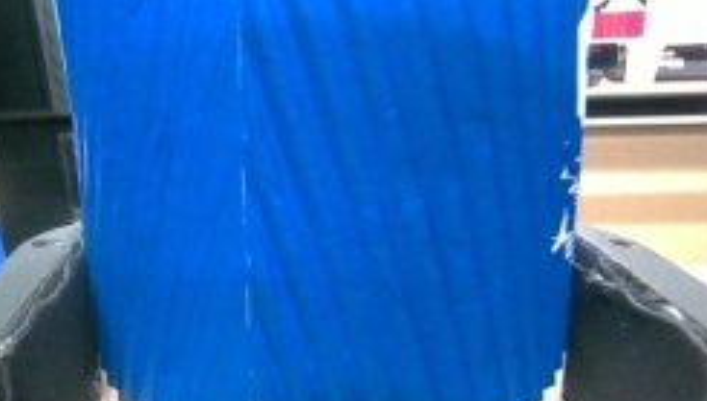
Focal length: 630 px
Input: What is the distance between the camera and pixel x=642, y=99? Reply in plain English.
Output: Estimated at 3.6 feet.
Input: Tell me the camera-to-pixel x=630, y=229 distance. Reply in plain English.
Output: Roughly 5.2 feet from the viewpoint.
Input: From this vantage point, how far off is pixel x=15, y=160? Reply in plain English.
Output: It's roughly 3.9 feet from the lens.
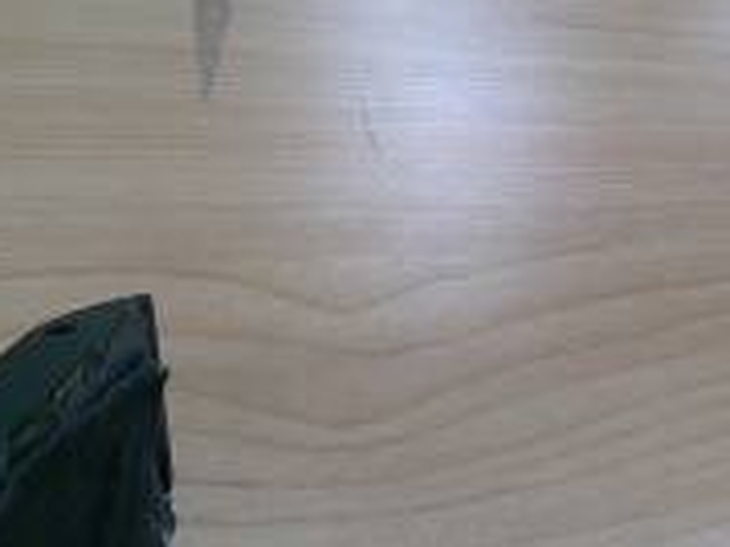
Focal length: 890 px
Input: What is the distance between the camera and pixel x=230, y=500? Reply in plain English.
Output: Estimated at 0.4 feet.
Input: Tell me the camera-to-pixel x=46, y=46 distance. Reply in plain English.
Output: Roughly 0.7 feet from the viewpoint.
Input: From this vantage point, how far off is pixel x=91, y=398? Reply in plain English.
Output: It's roughly 0.3 feet from the lens.
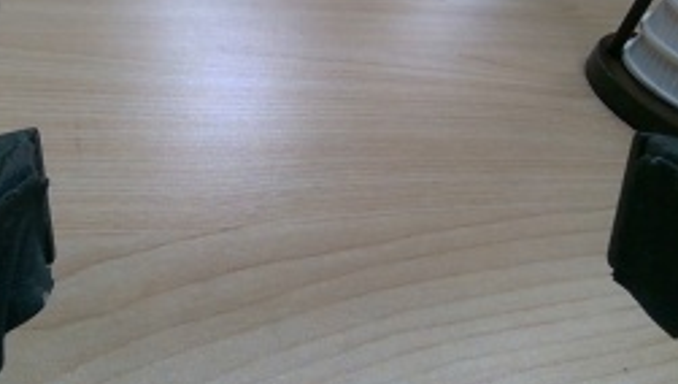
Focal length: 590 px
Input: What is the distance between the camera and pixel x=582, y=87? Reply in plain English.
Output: Estimated at 0.9 feet.
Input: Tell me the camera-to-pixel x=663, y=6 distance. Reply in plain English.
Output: Roughly 0.9 feet from the viewpoint.
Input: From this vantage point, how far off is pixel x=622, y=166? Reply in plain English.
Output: It's roughly 0.8 feet from the lens.
